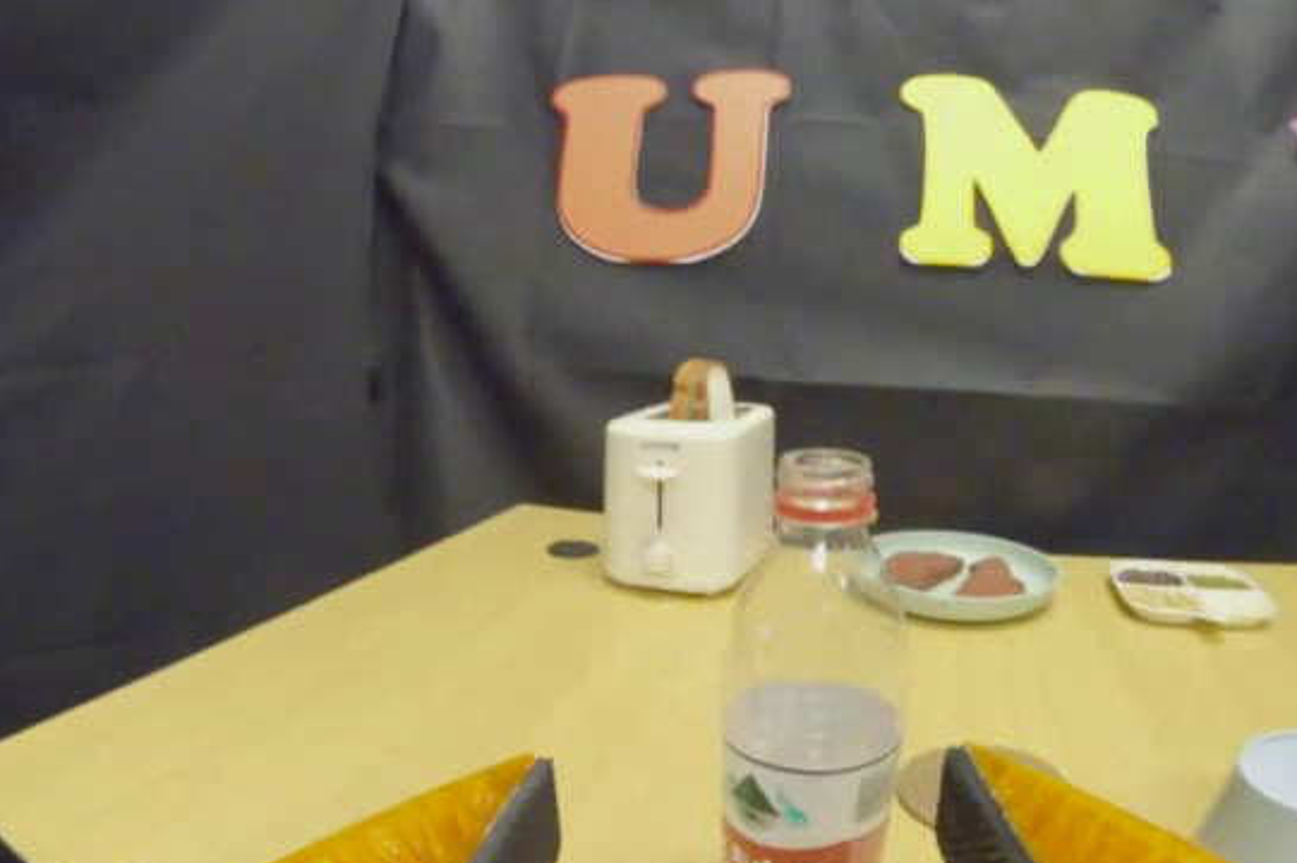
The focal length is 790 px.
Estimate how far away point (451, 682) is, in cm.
46.1
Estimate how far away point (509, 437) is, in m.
0.942
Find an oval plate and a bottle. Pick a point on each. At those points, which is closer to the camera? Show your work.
Oval plate: at (933, 602), depth ≈ 58.0 cm
Bottle: at (816, 638), depth ≈ 20.9 cm
Comparison: 20.9 < 58.0
Closer: bottle
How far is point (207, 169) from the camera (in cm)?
69.8
